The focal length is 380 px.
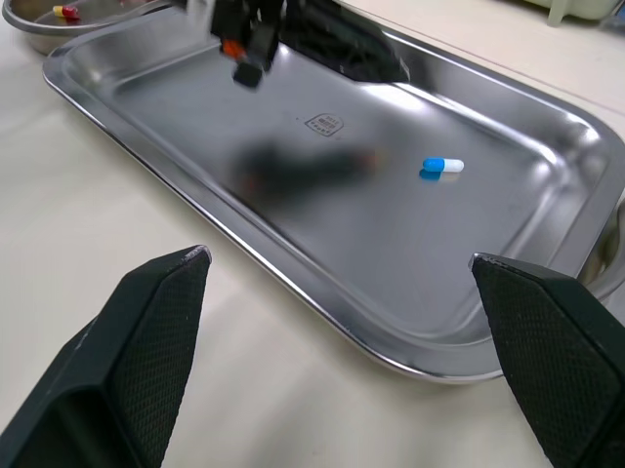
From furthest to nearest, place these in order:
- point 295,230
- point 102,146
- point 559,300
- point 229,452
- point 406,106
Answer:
point 406,106 → point 102,146 → point 295,230 → point 229,452 → point 559,300

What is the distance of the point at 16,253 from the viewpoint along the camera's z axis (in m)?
0.166

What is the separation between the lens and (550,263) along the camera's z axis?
0.508ft

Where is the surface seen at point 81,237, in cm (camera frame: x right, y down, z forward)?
(-10.7, 0.1, 17.4)

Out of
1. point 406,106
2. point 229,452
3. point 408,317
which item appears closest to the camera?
point 229,452

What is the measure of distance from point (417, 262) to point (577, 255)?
65 mm

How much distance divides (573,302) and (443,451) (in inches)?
3.29

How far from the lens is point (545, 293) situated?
0.234ft

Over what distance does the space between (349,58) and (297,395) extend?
0.538 feet

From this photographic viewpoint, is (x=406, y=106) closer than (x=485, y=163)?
No

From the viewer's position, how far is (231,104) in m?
0.246

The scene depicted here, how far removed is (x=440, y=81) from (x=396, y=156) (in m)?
0.078

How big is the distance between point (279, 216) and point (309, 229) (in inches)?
0.63

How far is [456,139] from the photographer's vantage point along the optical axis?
0.238 meters

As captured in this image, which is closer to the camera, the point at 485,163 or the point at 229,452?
the point at 229,452

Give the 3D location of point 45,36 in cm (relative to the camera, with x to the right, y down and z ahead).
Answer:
(-18.5, -13.7, 26.2)

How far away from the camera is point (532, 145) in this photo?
235 mm

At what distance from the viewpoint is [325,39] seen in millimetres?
192

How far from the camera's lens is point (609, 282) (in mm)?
155

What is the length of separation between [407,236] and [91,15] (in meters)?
0.321

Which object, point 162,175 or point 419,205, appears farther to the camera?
point 419,205

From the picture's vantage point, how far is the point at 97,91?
0.240m

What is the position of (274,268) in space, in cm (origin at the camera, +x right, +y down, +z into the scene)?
(-1.5, 1.3, 14.4)
